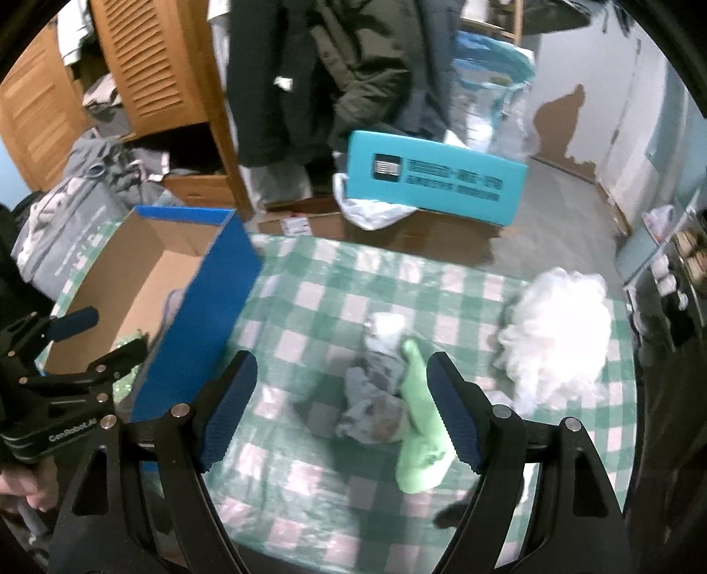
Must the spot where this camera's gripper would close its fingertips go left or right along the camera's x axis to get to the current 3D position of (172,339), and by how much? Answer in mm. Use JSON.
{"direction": "left", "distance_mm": 157}

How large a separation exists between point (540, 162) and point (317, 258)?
1.613 meters

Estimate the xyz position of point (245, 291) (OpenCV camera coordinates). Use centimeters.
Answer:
(-12.7, 0.8, 34.4)

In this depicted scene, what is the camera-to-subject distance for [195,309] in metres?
0.243

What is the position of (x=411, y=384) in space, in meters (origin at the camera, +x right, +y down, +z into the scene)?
(0.070, 0.101, 0.258)

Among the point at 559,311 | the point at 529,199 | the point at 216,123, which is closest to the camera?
the point at 559,311

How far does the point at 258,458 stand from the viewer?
23.3 cm

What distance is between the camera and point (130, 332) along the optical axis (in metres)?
0.331

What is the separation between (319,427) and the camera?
260 millimetres

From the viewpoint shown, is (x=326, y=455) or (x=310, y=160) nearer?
(x=326, y=455)

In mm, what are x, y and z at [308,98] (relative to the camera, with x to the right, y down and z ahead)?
(-68, -375, 449)

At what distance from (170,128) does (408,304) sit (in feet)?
2.814

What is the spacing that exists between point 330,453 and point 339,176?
482 mm

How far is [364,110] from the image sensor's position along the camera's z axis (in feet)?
1.311

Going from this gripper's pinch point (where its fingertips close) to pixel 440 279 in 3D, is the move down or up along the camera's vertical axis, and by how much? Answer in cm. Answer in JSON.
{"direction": "up", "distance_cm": 4.5}

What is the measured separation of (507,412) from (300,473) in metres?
0.244

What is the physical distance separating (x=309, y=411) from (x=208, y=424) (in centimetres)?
22.3

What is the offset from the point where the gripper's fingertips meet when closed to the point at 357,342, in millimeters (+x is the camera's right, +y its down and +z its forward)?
(16, 29, 183)

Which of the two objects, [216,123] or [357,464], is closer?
[357,464]

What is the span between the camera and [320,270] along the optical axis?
0.353 meters

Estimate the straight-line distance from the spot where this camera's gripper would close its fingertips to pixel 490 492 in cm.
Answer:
9.4

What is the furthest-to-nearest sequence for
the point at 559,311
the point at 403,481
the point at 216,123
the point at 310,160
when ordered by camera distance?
the point at 216,123 → the point at 310,160 → the point at 403,481 → the point at 559,311

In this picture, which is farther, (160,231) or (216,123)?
(216,123)

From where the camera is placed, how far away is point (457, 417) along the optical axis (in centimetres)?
7.7

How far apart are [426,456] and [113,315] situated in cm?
48.1

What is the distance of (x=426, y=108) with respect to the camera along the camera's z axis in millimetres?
414

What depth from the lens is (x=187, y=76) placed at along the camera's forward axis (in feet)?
1.529
